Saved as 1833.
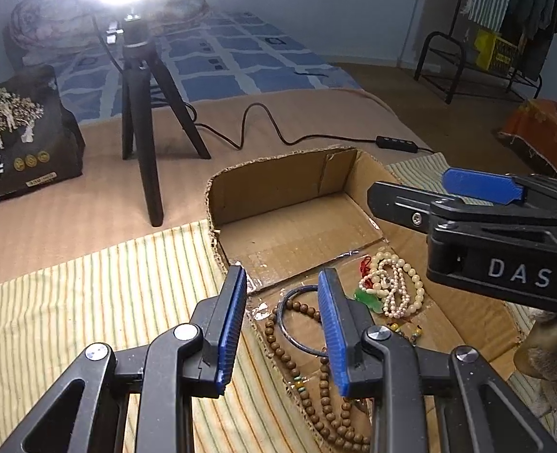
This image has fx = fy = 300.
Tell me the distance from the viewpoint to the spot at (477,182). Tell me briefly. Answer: Maybe 16.1 cm.
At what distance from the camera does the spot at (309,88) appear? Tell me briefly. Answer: Roughly 55.9 cm.
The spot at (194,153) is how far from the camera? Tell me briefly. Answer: 37.2 cm or so.
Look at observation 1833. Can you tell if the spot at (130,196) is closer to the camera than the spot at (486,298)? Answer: no
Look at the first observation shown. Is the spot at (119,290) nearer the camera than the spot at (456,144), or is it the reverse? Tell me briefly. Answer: Closer: the spot at (119,290)
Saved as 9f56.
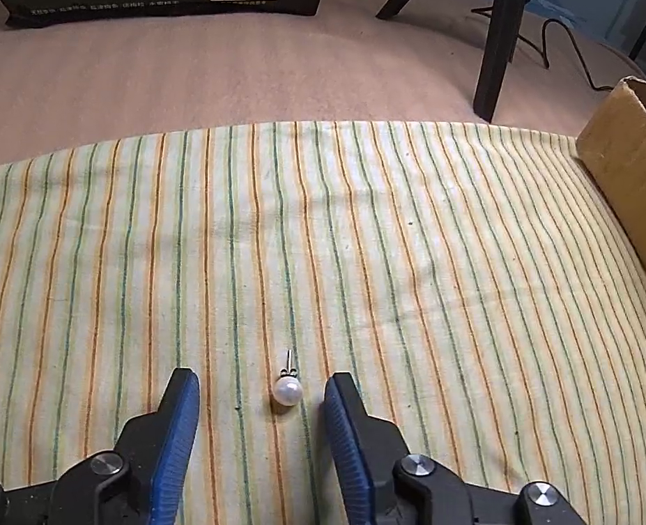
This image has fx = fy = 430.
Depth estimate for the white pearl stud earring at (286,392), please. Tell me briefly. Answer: Roughly 12.2 cm from the viewpoint.
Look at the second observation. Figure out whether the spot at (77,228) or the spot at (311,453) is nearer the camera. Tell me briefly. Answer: The closer one is the spot at (311,453).
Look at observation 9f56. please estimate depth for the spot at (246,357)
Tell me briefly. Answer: The spot at (246,357) sits about 12.7 cm away.
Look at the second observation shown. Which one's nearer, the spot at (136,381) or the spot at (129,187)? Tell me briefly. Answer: The nearer one is the spot at (136,381).
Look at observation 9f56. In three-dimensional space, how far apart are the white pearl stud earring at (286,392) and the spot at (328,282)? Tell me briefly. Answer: About 4.3 cm, straight-line.
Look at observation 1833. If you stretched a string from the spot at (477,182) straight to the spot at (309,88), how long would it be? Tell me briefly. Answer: 47.6 cm or so.
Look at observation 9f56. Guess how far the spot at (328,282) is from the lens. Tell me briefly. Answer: Estimated at 14.8 cm.
